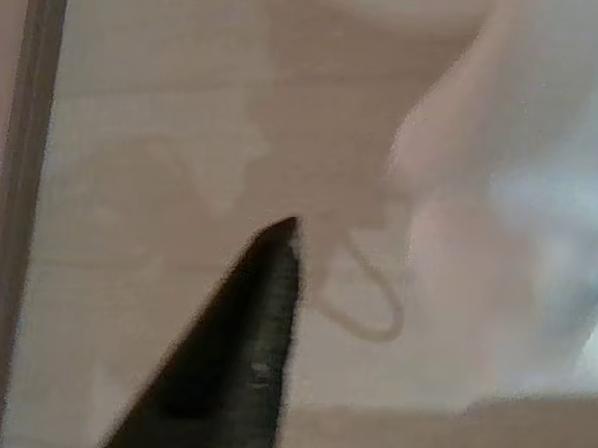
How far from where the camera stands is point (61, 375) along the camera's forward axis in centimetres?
68.8

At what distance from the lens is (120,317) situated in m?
0.671

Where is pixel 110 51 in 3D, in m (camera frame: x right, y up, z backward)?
(-0.198, 0.185, -0.731)

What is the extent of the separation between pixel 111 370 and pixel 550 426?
0.434 metres

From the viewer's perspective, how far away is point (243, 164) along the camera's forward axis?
0.643m

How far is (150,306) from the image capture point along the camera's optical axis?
65.9 centimetres

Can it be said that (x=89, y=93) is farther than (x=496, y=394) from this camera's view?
Yes

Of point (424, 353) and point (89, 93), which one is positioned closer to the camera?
point (424, 353)

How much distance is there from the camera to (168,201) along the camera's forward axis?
0.670 meters

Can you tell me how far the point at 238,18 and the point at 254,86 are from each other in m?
0.077

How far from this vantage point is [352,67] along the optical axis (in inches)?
24.16

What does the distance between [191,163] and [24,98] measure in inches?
9.04

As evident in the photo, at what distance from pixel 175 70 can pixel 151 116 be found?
0.174ft

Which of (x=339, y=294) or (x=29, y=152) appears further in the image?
(x=29, y=152)

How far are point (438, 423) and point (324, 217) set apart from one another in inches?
8.56

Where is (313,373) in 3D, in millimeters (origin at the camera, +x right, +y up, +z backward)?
(15, -139, -580)

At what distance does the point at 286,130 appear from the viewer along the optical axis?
2.067ft

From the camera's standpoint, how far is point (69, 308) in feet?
2.284

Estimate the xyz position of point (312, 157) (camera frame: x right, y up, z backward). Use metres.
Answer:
(0.016, 0.064, -0.615)

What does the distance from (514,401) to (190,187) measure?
1.244ft

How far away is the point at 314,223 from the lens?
60.3 centimetres
